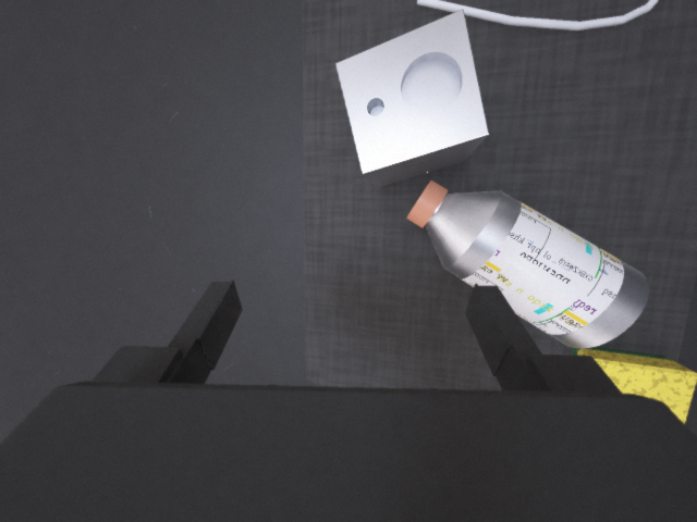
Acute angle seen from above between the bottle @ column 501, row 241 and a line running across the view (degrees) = 32
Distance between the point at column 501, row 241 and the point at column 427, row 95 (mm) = 92
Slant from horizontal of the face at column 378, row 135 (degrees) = 0
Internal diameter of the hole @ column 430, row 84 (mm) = 31
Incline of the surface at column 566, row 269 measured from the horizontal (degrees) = 14
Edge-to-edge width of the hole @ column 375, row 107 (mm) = 10
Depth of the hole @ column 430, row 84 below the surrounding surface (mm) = 7
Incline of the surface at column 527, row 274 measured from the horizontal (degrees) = 12
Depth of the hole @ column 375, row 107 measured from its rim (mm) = 11
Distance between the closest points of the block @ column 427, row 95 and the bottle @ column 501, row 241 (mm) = 10
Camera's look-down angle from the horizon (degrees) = 75
